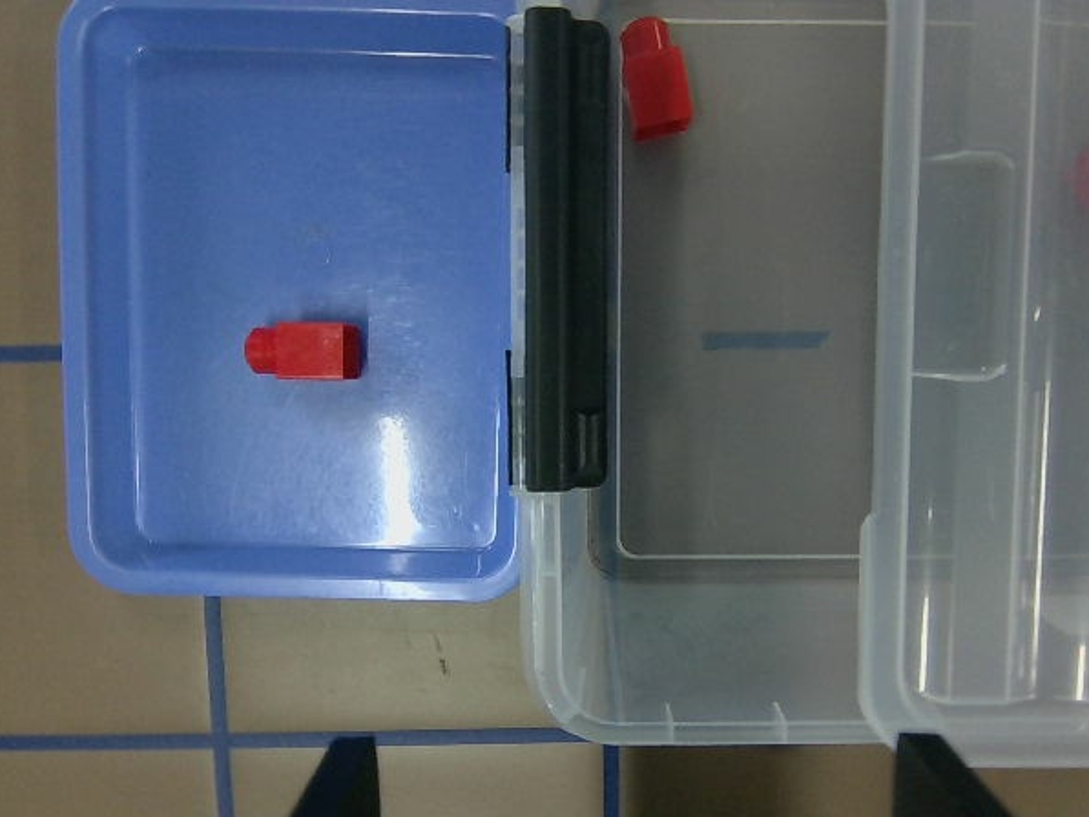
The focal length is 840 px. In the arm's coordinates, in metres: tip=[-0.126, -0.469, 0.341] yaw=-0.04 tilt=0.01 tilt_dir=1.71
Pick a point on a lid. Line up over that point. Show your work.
Lid: pixel (276, 159)
Spot straight below the gripper: (598, 485)
Offset right in the picture: about -0.183 m
Offset up in the picture: about 0.190 m
Picture right, in the arm's axes = (cos(yaw), sin(yaw)) = (cos(-0.04), sin(-0.04)) = (0.999, -0.040)
Picture up, in the arm's axes = (-sin(yaw), cos(yaw)) = (0.040, 0.999)
Move = offset right * picture right + offset up * picture up = -0.183 * (0.999, -0.040) + 0.190 * (0.040, 0.999) = (-0.175, 0.197) m
Goal = tip + move = (-0.126, -0.469) + (-0.175, 0.197) = (-0.301, -0.272) m
Distance to move = sqrt((-0.175)^2 + 0.197^2) = 0.264 m
Lined up to begin with (within 0.02 m)? 0.264 >= 0.02, so no
